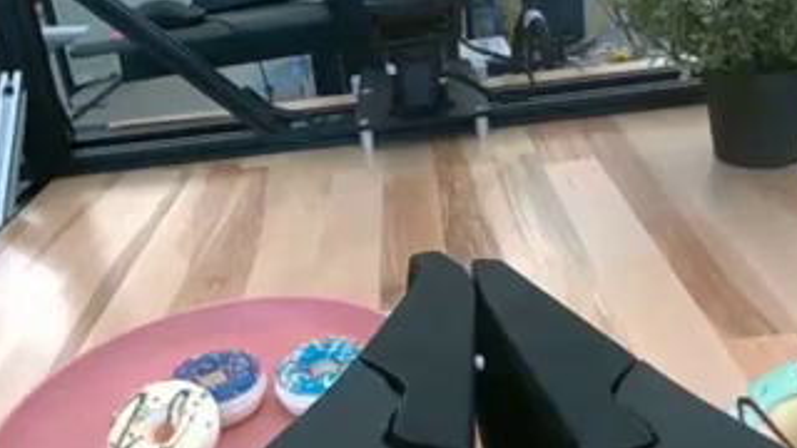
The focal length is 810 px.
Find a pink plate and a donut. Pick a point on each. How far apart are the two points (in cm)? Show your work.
Pink plate: at (58, 421), depth: about 37.5 cm
Donut: at (165, 421), depth: about 35.0 cm
Difference in the image plane: about 5.8 cm
Depth difference = 37.5 - 35.0 = 2.5 cm
Distance = sqrt(difference in the image plane^2 + depth difference^2) = sqrt(5.8^2 + 2.5^2) = 6.3 cm
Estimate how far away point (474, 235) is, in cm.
55.5
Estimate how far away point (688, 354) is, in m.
0.399
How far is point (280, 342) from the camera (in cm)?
43.1
